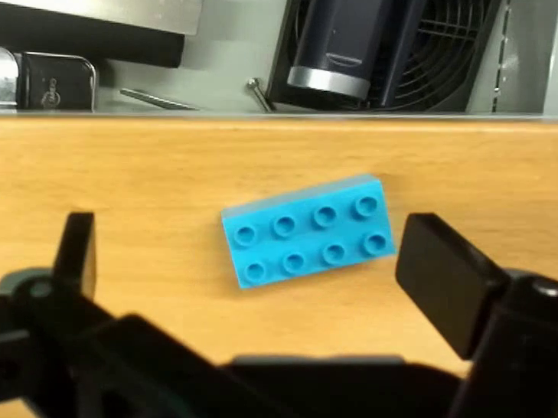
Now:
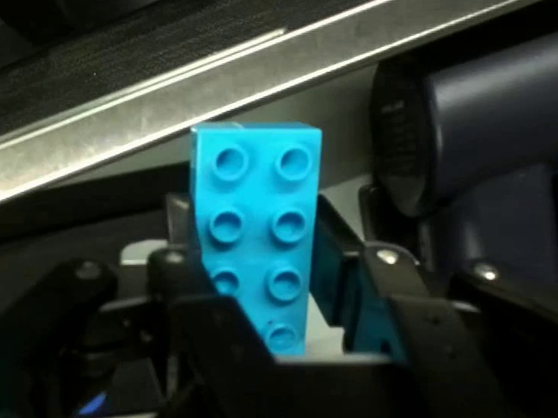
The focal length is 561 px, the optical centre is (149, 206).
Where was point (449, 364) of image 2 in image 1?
on the gripper
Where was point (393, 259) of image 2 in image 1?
on the gripper
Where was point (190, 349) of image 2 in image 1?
on the gripper
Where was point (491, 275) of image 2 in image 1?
on the gripper
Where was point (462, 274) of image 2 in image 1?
on the gripper
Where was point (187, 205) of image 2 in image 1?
moved
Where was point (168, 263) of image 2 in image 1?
on the gripper
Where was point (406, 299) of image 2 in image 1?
on the gripper
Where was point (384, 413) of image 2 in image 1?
on the gripper
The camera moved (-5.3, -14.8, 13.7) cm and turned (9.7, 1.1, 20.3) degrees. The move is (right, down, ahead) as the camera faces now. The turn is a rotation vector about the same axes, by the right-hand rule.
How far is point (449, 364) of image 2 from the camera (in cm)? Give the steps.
Match in image 1: it moves with the camera, so can't triangulate
Estimated depth ≈ 8.5 cm
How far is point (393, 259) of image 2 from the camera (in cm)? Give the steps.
Match in image 1: it moves with the camera, so can't triangulate
Estimated depth ≈ 12.7 cm
